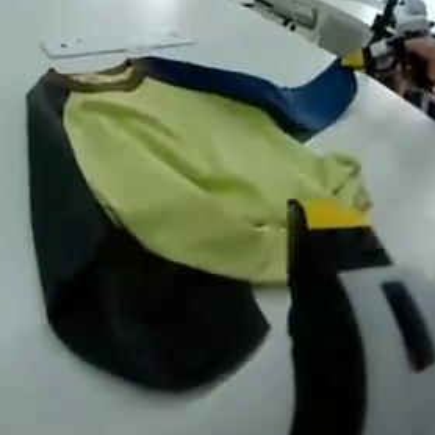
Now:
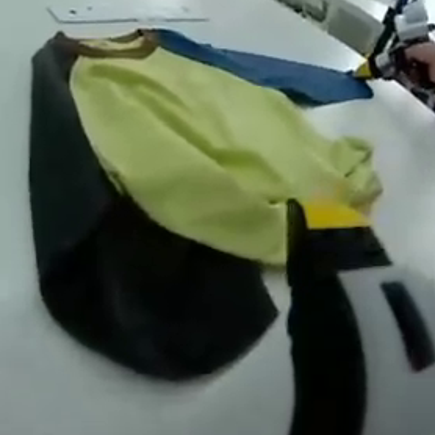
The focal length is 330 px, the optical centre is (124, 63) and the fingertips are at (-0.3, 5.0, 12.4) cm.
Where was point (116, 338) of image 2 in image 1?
[118, 355]
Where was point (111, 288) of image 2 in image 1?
[111, 311]
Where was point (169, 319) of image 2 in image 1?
[166, 337]
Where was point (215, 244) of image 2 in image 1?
[206, 268]
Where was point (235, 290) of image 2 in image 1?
[227, 308]
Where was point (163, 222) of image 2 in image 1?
[157, 250]
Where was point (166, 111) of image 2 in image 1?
[156, 142]
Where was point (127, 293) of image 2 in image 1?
[126, 315]
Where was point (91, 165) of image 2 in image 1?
[87, 199]
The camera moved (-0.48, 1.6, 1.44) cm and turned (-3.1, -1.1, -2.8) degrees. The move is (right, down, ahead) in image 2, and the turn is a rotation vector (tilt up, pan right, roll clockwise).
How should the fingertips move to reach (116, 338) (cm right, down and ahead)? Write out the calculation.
Match in image 1: (118, 355)
Lens distortion: too large to triangulate
Estimated depth: about 12.4 cm
Right of the camera: about -0.4 cm
Down from the camera: about 14.0 cm
From the fingertips = (right, down, depth) - fingertips = (-0.4, 14.0, 12.4) - (-0.3, 5.0, 12.4) = (-0.1, 9.0, 0.0) cm
If I closed now, would that point be between the fingertips? no
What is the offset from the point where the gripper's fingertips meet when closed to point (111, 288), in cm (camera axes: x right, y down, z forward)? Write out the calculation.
Match in image 1: (111, 311)
Lens distortion: too large to triangulate
Estimated depth: about 14.8 cm
Right of the camera: about -0.7 cm
Down from the camera: about 12.2 cm
From the fingertips = (right, down, depth) - fingertips = (-0.7, 12.2, 14.8) - (-0.3, 5.0, 12.4) = (-0.4, 7.2, 2.4) cm
If I closed now, would that point be between the fingertips? no
